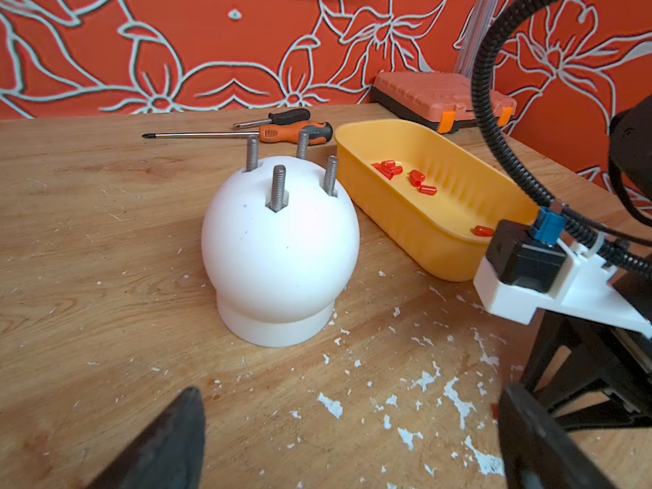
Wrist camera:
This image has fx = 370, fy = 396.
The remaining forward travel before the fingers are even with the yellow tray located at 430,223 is 23.5 cm.
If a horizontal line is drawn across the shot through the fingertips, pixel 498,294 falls above it.
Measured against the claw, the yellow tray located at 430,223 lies right.
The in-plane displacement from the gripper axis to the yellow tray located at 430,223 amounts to 7.8 cm right and 9.0 cm down.
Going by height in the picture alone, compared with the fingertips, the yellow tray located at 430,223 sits higher.
